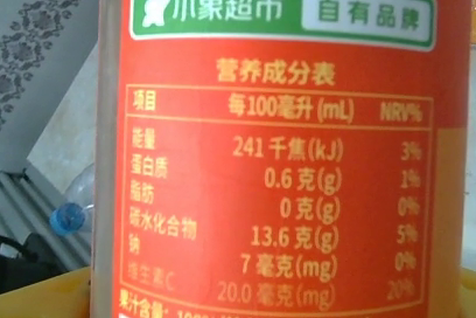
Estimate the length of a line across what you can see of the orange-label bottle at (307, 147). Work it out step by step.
True size ≈ 4.9 cm
Edge pixels: (118, 143), (463, 152)
Size in pixels = √((463 − 118)² + (152 − 143)²) = 345 px
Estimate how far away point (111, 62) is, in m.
0.07
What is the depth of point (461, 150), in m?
0.07
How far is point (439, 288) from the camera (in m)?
0.06
